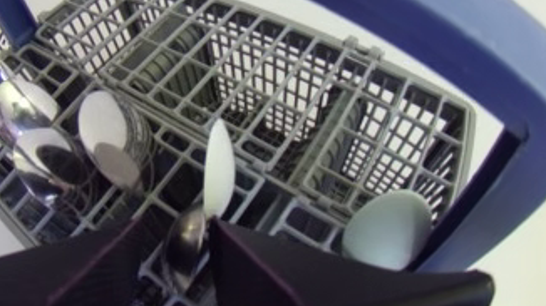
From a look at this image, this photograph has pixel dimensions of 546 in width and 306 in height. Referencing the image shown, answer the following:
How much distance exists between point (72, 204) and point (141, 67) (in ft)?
0.226

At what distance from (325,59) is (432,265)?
0.102 m

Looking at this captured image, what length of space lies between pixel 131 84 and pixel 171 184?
0.172ft

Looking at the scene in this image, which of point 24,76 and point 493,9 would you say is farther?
point 24,76

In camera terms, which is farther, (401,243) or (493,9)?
(401,243)

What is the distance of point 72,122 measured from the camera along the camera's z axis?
0.466ft

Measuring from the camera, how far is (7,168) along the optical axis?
0.134 meters

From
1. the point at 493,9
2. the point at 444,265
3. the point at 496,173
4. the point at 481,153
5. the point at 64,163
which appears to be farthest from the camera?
the point at 481,153

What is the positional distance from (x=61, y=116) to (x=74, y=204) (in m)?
0.041

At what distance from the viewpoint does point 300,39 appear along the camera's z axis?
170 mm

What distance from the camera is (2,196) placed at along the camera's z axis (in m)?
0.126

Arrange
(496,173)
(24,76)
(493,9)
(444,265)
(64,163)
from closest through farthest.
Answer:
(493,9), (496,173), (444,265), (64,163), (24,76)

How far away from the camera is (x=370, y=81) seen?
0.164 meters

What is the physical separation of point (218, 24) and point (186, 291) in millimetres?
121

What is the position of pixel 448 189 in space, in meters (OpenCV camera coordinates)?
(0.068, 0.015, 0.136)

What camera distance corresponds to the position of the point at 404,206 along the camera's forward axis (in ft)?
0.354

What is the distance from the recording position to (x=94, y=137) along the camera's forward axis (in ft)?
0.395

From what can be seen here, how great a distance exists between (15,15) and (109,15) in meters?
0.052

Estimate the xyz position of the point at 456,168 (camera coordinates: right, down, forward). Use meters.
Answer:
(0.073, 0.007, 0.139)

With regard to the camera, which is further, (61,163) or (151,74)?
(151,74)

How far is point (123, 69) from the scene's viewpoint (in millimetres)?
158

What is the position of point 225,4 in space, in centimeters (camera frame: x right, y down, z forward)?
(-2.1, -7.3, 17.7)

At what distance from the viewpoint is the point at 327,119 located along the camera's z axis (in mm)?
155
